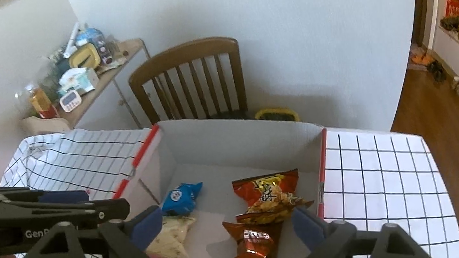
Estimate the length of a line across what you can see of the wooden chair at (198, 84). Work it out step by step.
Actual span ≈ 44.4 cm
Endpoints: (136, 98), (243, 75)
Span in the image = √((243 - 136)² + (98 - 75)²) = 109 px
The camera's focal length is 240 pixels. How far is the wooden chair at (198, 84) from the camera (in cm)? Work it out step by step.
Distance = focal length · actual span / span in the image = 240 · 44.4 / 109 = 97.8 cm
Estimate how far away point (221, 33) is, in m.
0.972
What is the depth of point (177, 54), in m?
0.863
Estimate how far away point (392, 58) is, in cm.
86.2
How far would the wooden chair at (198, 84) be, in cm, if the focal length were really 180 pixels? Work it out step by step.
Distance = focal length · actual span / span in the image = 180 · 44.4 / 109 = 73.3 cm
